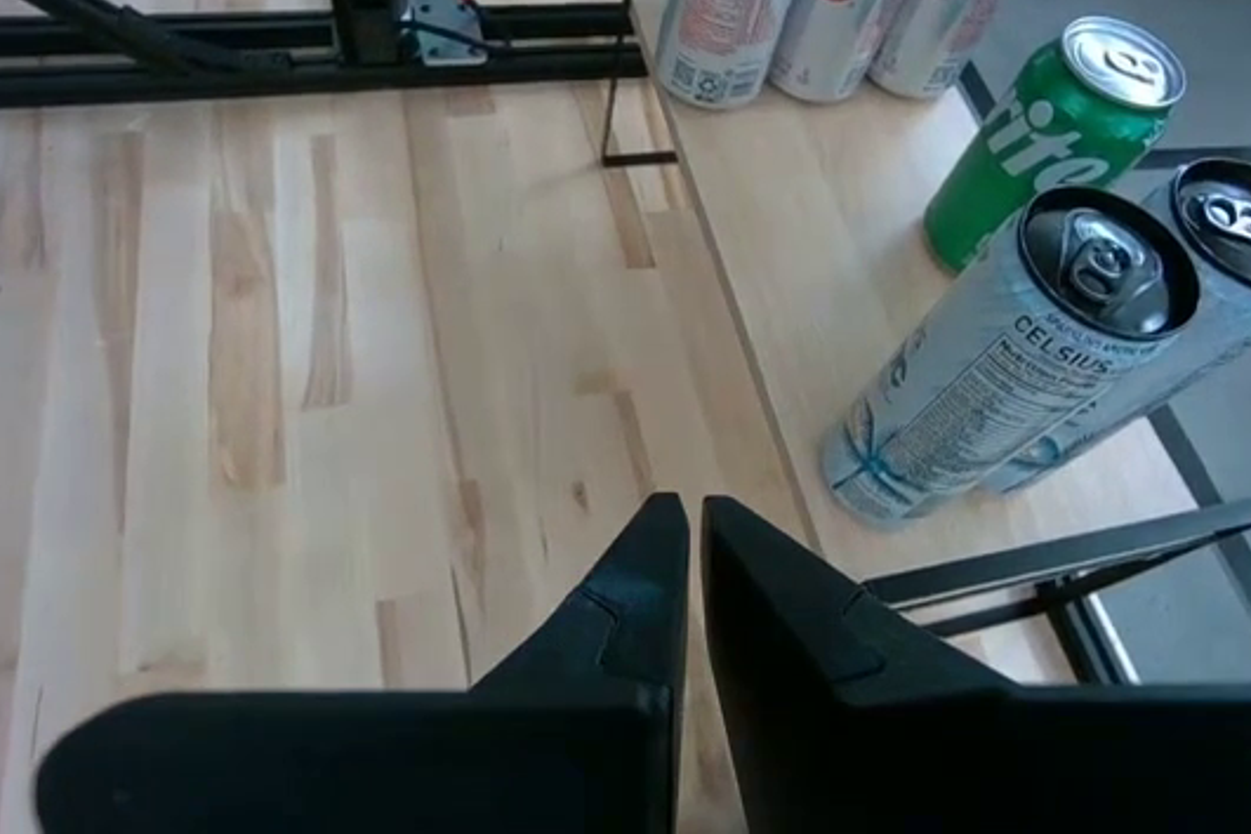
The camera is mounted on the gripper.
If you cut the photo in half but wanted to keep the Coke can located at (x=837, y=24), which half would you throw away, left or right? -> Left.
If the arm swaps the places of the Coke can located at (x=837, y=24) and the placed can located at (x=1073, y=302), which way does the Coke can located at (x=837, y=24) travel in the image, left or right? -> Right.
Of two statements, 'the green can located at (x=1077, y=118) is left of the centre' and 'the green can located at (x=1077, y=118) is right of the centre', which is false, the first or the second? -> The first.
